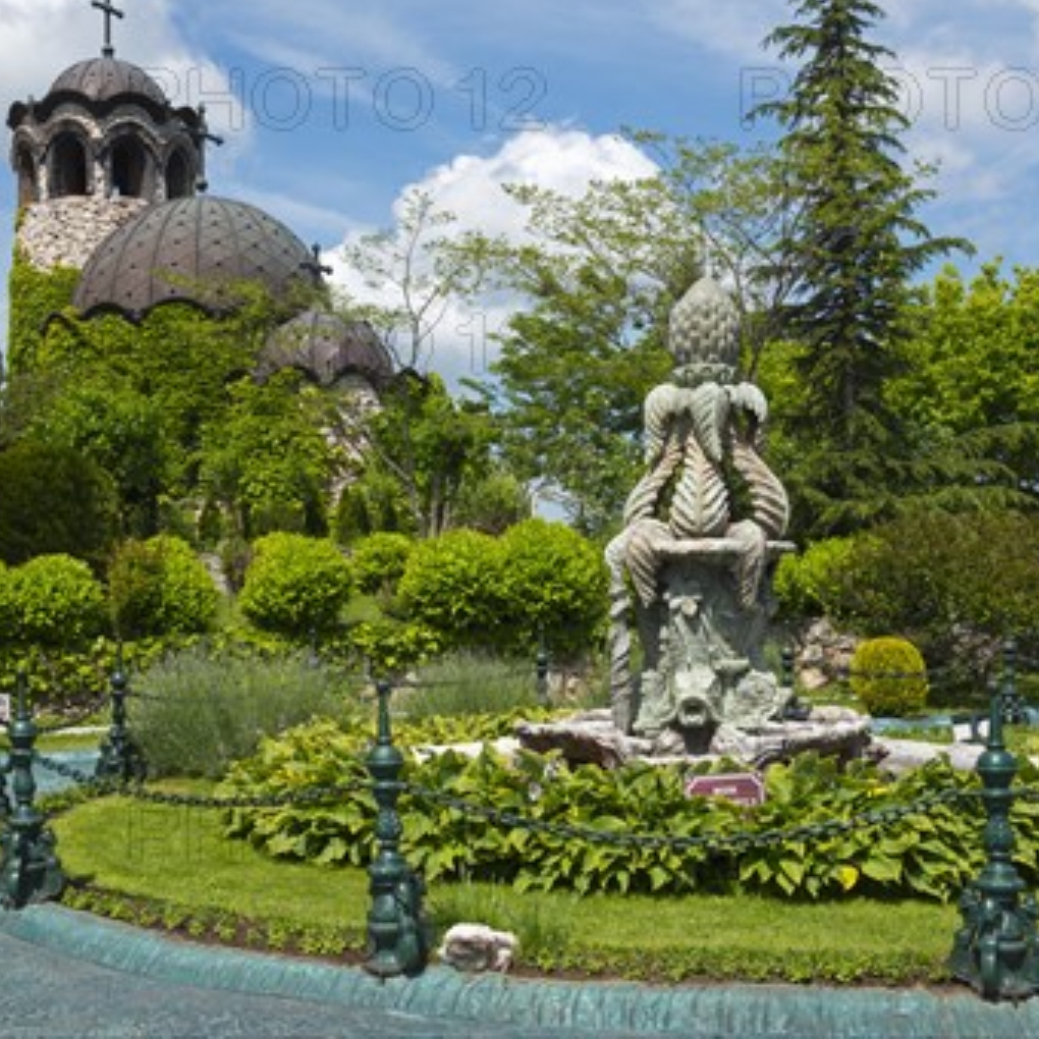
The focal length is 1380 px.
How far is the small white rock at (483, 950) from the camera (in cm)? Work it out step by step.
Edge pixels: (439, 943), (518, 952)
True size ≈ 36.7 cm
Size in the image = √((518 − 439)² + (952 − 943)²) = 80 px
Depth = focal length × true size / size in the image = 1380 × 36.7 / 80 = 633.1 cm
